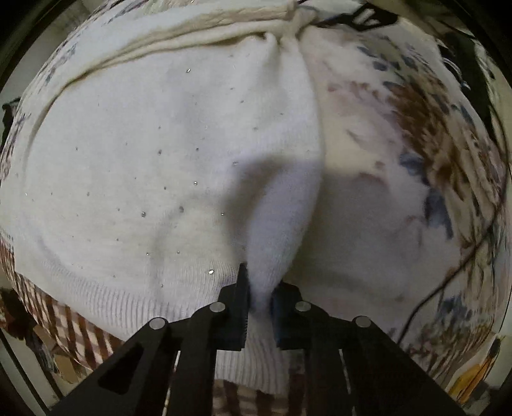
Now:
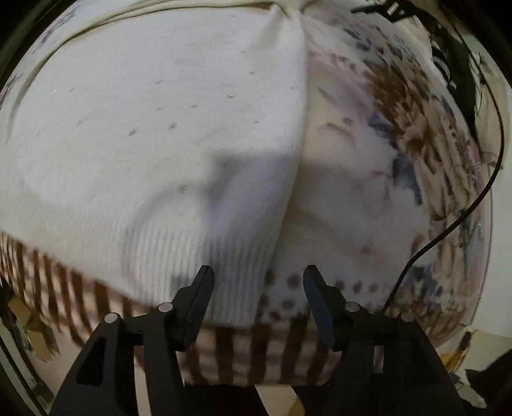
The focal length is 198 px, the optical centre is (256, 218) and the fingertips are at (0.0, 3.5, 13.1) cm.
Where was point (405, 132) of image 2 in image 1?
[434, 162]
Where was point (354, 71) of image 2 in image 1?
[378, 99]
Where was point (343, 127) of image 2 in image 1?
[375, 173]
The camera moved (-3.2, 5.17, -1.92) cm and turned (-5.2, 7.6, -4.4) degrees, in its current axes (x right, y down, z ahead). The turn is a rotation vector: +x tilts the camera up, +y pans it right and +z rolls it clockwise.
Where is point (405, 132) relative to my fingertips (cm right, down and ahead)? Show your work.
Match in image 1: (434, 162)
Lens distortion: too large to triangulate
Estimated depth: about 15.9 cm
Right of the camera: about 16.8 cm
Down from the camera: about -9.6 cm
Offset = (right, down, depth) - fingertips = (16.8, -9.6, 15.9) - (0.0, 3.5, 13.1) = (16.8, -13.1, 2.8) cm
If I closed now, would that point be between the fingertips? no
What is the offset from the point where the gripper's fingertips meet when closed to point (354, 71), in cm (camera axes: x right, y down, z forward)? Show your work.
Match in image 1: (378, 99)
Lens distortion: too large to triangulate
Estimated depth: about 15.0 cm
Right of the camera: about 10.6 cm
Down from the camera: about -16.0 cm
Offset = (right, down, depth) - fingertips = (10.6, -16.0, 15.0) - (0.0, 3.5, 13.1) = (10.6, -19.5, 1.9) cm
If I closed now, would that point be between the fingertips? no
